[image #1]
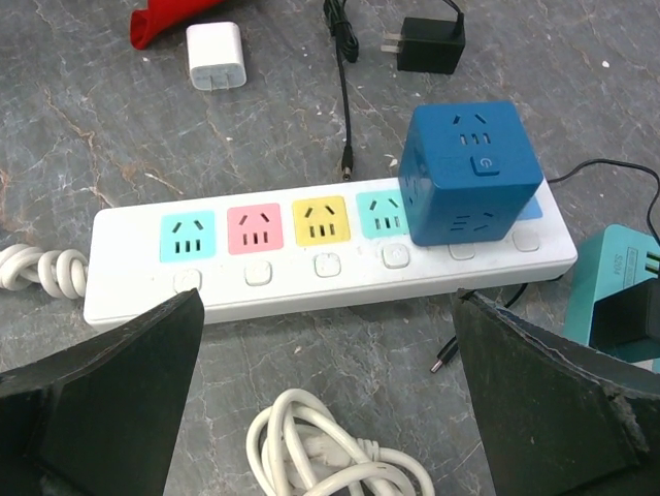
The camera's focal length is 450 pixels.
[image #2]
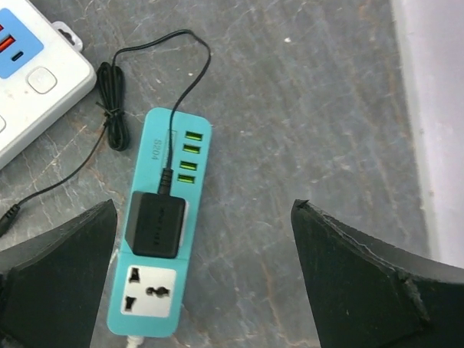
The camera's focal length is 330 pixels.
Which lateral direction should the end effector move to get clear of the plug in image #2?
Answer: right
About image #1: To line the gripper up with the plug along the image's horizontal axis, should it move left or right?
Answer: right
